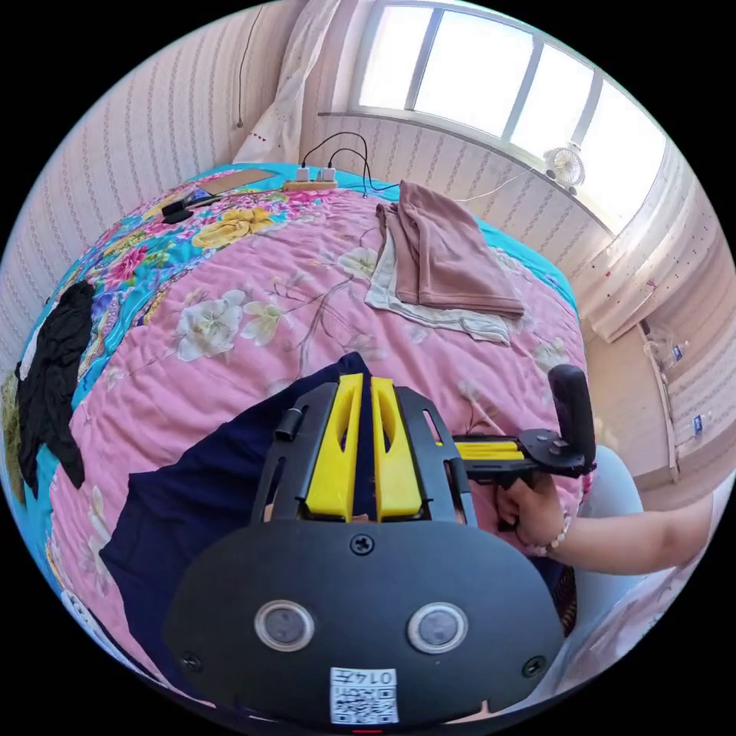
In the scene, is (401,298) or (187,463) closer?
(187,463)

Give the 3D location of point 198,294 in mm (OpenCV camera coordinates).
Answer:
(-265, -126, 258)

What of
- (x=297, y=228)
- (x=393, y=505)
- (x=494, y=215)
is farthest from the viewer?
(x=494, y=215)

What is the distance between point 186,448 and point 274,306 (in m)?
0.205

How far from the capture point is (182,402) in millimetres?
187

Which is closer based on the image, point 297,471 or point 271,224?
point 297,471

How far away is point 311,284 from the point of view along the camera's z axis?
29.4 cm

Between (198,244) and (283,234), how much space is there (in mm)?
206

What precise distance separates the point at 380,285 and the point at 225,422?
28.4cm

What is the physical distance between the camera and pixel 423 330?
0.973 ft

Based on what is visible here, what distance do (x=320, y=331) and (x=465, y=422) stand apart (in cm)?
20.9

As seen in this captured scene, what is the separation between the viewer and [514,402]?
0.840 feet

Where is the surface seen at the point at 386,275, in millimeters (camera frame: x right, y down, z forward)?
(27, -165, 335)

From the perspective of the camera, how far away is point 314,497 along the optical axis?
0.062 metres

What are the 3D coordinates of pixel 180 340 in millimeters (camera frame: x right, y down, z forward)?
(-251, -47, 218)

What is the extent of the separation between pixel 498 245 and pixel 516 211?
69.4 cm

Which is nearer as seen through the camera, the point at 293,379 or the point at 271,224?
the point at 293,379

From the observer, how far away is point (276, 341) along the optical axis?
0.243 m

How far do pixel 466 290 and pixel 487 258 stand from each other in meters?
0.143

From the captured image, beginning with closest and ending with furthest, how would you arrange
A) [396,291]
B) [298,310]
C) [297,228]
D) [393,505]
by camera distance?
[393,505] → [298,310] → [396,291] → [297,228]

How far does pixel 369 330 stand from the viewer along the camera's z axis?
0.280 metres

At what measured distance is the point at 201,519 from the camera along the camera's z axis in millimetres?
142

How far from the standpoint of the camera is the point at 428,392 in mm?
252
